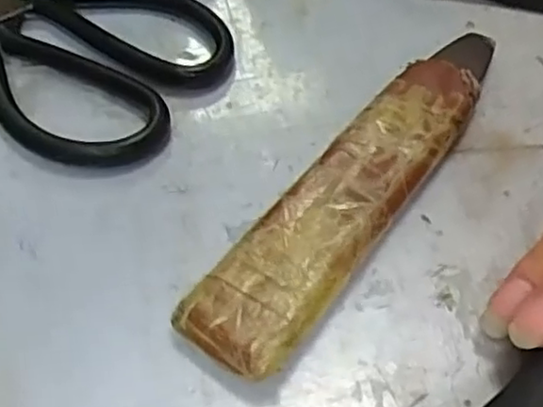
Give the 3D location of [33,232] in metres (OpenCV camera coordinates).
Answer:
(-0.089, 0.011, 0.264)

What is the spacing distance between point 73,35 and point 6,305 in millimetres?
133

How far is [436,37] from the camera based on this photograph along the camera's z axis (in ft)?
1.080

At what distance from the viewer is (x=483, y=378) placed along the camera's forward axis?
0.232 meters

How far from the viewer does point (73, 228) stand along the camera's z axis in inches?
10.50

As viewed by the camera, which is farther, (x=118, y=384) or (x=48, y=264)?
(x=48, y=264)

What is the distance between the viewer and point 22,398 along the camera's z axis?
0.229 m

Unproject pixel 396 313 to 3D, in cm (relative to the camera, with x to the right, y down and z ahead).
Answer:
(4.4, 3.9, 24.5)

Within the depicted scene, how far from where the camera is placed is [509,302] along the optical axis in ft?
0.750

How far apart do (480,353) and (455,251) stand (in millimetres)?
41

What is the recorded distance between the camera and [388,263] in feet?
0.840

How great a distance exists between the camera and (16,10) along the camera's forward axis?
324 millimetres

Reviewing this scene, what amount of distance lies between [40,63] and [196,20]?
0.239 ft

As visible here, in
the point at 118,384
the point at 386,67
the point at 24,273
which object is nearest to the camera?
the point at 118,384

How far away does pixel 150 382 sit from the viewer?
0.232 m

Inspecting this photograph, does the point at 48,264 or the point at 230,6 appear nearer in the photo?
the point at 48,264

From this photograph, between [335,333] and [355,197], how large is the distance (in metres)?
0.050

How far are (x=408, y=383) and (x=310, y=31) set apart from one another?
0.178 metres

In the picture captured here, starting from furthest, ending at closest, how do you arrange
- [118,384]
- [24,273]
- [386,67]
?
[386,67]
[24,273]
[118,384]

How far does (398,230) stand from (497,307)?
0.049 metres

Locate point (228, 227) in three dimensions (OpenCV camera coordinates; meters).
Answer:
(-0.016, 0.009, 0.268)

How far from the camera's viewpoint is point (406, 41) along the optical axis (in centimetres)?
32.7
